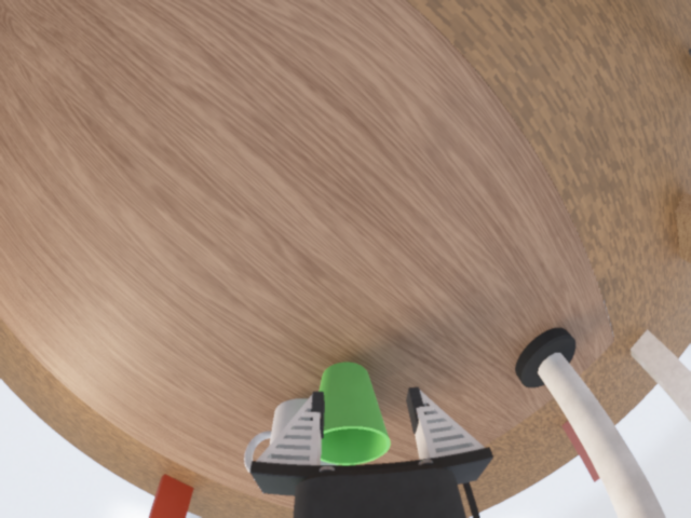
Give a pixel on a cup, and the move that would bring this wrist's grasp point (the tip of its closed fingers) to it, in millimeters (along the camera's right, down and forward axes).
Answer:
(351,412), offset (-5, 61, 89)

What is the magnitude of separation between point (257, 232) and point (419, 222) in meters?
0.133

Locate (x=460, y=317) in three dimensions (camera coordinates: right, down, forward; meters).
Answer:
(0.115, 0.059, 0.276)

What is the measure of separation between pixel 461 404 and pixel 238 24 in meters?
0.473

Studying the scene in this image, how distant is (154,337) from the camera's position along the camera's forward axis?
0.276 metres

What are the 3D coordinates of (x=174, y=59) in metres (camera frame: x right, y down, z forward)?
(-0.137, -0.159, 0.169)

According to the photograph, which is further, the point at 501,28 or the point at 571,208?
the point at 571,208

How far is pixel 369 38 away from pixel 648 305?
2.685m

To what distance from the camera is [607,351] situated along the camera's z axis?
1.524 meters

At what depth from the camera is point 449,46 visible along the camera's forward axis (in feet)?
0.578

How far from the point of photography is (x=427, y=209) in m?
0.230

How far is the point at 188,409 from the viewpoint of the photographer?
328 mm

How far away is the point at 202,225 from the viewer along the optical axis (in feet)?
0.747

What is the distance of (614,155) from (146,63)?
1.739m

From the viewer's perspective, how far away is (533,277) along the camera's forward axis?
26.2 centimetres

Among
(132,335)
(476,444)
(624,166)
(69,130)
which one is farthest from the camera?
(624,166)

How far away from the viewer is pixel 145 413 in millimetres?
340

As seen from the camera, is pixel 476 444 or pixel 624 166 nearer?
pixel 476 444
